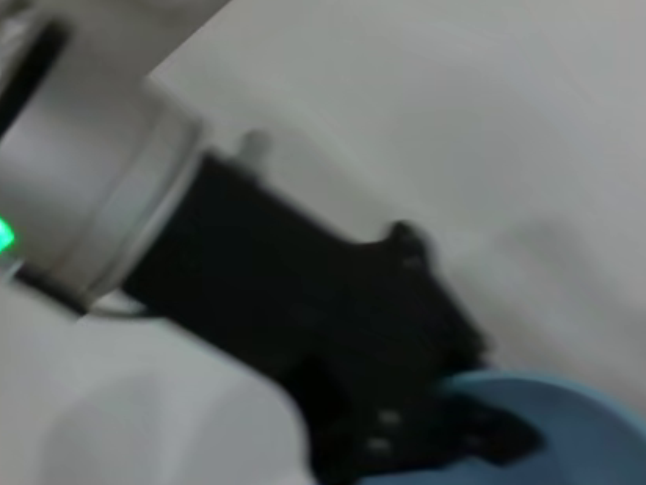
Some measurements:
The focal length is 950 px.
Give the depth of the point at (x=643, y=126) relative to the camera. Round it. approximately 47 centimetres
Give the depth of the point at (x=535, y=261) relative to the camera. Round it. approximately 45 centimetres
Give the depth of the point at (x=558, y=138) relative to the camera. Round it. approximately 50 centimetres
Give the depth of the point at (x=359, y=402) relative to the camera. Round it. approximately 29 centimetres
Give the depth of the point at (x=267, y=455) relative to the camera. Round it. approximately 46 centimetres
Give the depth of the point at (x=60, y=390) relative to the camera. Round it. approximately 57 centimetres
